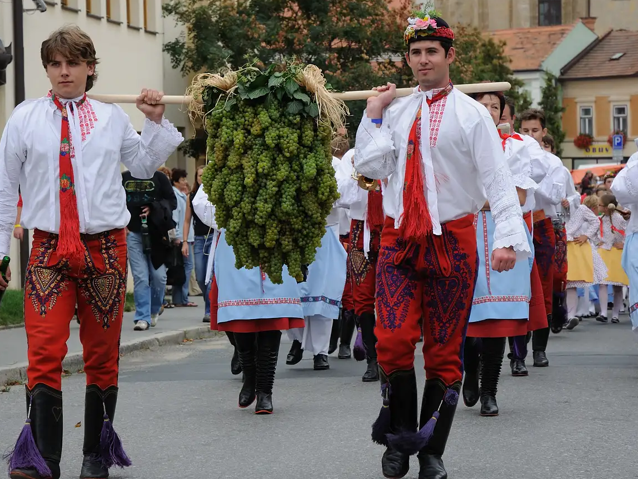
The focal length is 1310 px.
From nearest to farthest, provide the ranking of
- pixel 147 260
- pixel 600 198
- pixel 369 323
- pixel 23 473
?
pixel 23 473 < pixel 369 323 < pixel 147 260 < pixel 600 198

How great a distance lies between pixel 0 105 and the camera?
2025cm

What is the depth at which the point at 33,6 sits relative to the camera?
21557 mm

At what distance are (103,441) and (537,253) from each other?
5.31m

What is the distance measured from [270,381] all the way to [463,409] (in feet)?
4.30

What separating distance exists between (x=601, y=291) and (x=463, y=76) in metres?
20.7

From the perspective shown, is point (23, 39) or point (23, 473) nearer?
point (23, 473)

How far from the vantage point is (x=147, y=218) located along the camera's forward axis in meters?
14.9

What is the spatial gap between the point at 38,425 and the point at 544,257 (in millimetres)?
5781

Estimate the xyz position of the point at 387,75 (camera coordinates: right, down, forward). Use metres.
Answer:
(1.73, -4.14, 33.12)

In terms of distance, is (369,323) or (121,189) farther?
(369,323)

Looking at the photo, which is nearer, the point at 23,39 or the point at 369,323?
the point at 369,323

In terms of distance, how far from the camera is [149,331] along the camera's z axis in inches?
590

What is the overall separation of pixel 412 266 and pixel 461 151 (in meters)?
0.58

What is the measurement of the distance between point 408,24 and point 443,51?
0.22m

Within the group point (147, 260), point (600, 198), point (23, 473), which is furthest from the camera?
point (600, 198)

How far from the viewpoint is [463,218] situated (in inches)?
244

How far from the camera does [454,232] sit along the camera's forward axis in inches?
242

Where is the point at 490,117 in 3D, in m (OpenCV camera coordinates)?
(0.80, -0.56, 6.10)

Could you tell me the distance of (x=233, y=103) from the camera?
6.78 metres

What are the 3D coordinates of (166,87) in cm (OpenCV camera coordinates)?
(-351, -349, 3018)

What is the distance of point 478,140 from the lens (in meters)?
6.07

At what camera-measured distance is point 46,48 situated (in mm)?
6182
